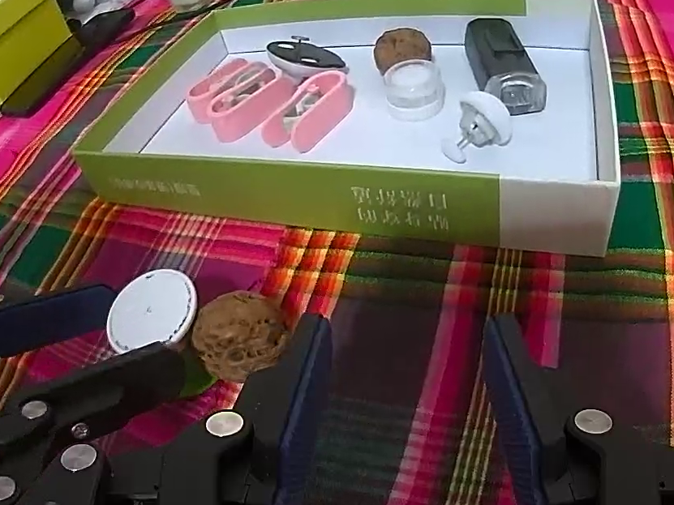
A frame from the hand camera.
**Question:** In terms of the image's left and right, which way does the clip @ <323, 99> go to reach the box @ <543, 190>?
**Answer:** right

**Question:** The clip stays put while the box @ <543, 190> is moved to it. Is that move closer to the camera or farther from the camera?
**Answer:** farther

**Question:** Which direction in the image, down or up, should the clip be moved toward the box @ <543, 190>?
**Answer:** down

